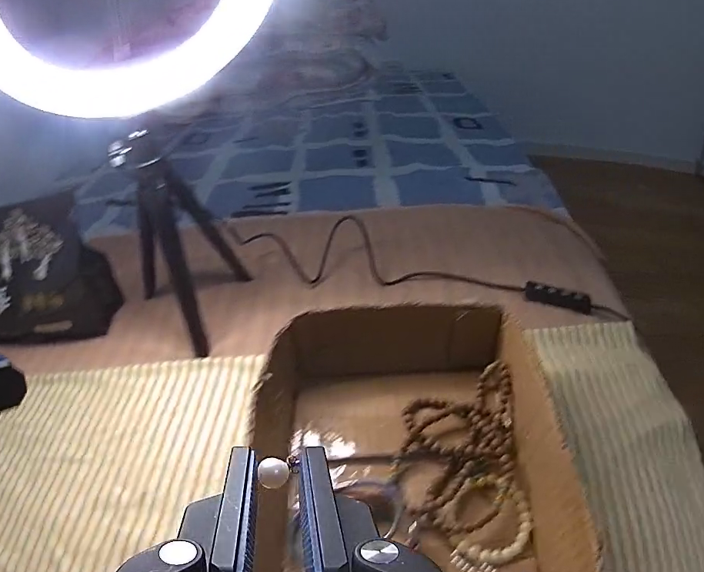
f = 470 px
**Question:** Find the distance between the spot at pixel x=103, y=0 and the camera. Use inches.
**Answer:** Roughly 10.8 in.

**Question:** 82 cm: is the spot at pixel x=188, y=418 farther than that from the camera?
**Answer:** No.

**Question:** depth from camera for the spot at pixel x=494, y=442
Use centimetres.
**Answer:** Roughly 28.8 cm.

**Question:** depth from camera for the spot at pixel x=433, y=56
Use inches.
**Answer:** Roughly 57.7 in.

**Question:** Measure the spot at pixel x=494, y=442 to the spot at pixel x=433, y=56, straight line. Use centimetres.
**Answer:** Roughly 148.1 cm.

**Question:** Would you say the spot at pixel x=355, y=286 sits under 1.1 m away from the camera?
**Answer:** Yes.

